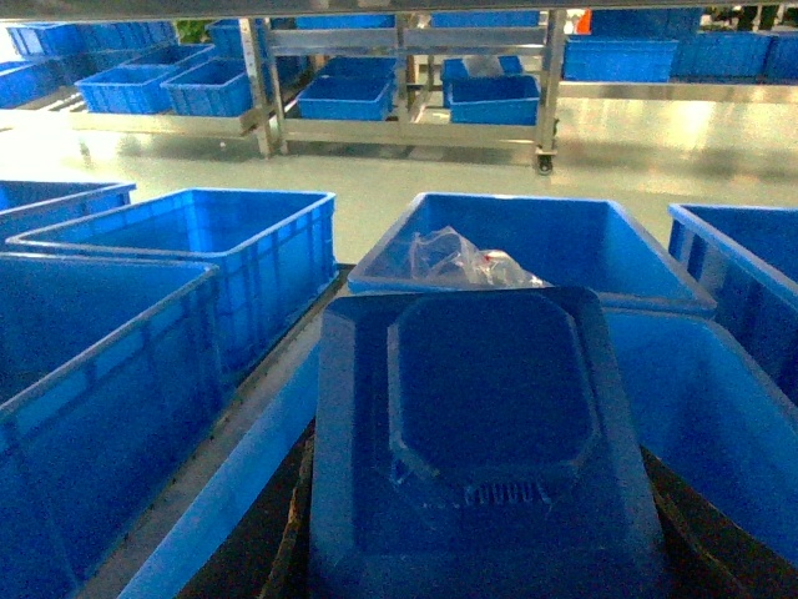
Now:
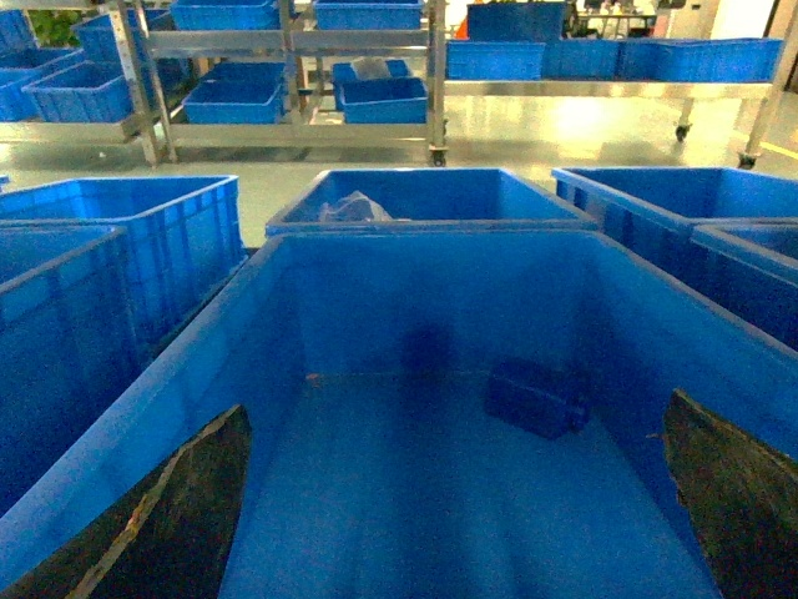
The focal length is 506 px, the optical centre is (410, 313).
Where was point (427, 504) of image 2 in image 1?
out of view
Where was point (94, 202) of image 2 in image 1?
[204, 212]
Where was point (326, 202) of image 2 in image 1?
[417, 232]
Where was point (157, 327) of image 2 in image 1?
[242, 355]
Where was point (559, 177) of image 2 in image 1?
[675, 217]
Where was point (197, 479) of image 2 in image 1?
on the gripper
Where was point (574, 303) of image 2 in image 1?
[675, 397]
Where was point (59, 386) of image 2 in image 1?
[143, 430]
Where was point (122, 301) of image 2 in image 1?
[210, 338]
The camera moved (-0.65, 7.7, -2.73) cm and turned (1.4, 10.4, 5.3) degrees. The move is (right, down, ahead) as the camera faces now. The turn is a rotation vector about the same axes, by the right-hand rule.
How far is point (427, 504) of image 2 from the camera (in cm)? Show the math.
Match in image 1: out of view, so can't triangulate
Estimated depth ≈ 38.1 cm
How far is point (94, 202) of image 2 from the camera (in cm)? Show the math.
Match in image 1: (204, 212)
Lens distortion: small
With the camera's turn undone = (204, 212) rotated by (-1.4, -10.4, -5.3) degrees = (79, 241)
Shift in y = 241 − 202 = 39 px
Pixels from centre = 241 − 313 = -72 px
Depth = (focal length × move down − pixels from centre × move ahead) / shift = (506 × 7.7 − (-72) × (-2.73)) / 39 = (3896.2 − 196.56) / 39 = 3699.64 / 39 = 94.9 cm
